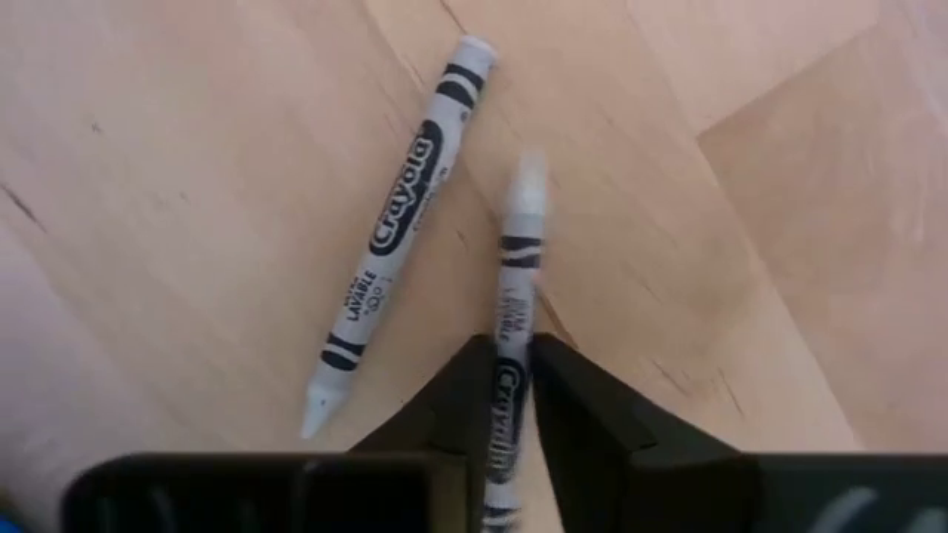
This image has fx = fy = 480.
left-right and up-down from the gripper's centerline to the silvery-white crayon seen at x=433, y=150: left by 1.8 cm; up by 4.5 cm
